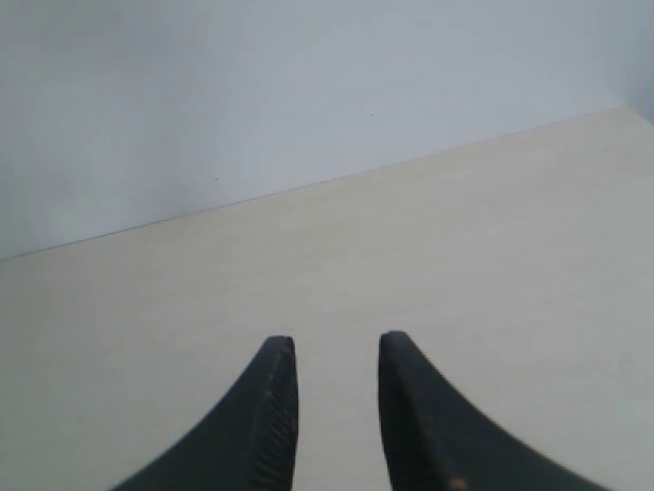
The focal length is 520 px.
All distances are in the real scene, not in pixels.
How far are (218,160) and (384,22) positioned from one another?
0.249 metres

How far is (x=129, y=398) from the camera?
0.499 metres

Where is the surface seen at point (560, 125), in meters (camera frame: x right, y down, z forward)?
(0.304, -0.157, 0.678)

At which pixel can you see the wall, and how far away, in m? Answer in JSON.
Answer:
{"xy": [256, 89], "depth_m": 0.573}

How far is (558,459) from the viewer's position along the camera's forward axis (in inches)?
15.15

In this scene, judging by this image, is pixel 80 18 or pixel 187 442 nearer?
pixel 187 442

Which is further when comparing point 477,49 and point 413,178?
point 413,178

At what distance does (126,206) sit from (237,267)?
178mm

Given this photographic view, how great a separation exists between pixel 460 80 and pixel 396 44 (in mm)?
95

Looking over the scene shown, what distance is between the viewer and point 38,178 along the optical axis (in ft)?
2.014

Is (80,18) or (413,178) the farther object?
(413,178)

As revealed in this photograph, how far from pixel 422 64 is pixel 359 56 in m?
0.074

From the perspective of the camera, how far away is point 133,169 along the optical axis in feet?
2.048

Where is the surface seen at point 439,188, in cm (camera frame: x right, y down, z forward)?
(13.7, -6.9, 63.2)

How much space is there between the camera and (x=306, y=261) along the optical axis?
0.587 m

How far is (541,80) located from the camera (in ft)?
2.037

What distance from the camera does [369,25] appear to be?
54.1cm

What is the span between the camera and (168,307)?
1.890 feet
